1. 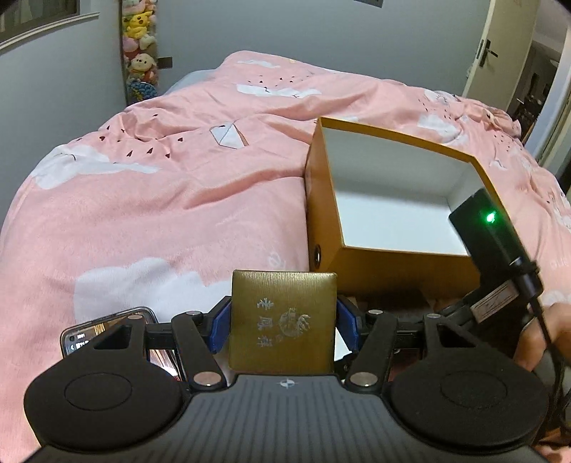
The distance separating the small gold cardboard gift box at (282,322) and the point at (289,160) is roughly 313 millimetres.
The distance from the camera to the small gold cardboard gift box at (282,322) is 129 millimetres.
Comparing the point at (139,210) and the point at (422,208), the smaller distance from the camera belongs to the point at (139,210).
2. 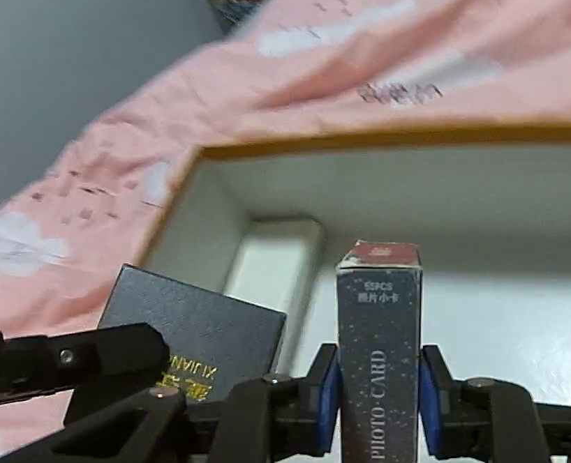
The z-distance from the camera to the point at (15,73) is 1406 millimetres.
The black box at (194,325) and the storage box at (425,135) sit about 168 millimetres from each other.
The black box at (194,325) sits 210 millimetres from the camera.
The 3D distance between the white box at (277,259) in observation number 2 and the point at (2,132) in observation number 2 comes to 1335 millimetres.
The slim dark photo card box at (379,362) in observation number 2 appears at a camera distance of 117 millimetres.
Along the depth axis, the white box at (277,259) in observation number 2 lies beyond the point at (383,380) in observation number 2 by 288 millimetres.
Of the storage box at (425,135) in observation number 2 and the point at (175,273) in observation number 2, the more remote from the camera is the point at (175,273) in observation number 2.
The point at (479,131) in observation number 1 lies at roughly 818 millimetres from the camera.
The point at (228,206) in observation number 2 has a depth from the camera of 417 millimetres.
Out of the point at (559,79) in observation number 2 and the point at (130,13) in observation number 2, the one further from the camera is the point at (130,13) in observation number 2.
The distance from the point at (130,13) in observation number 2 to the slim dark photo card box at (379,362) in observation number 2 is 1938 millimetres.
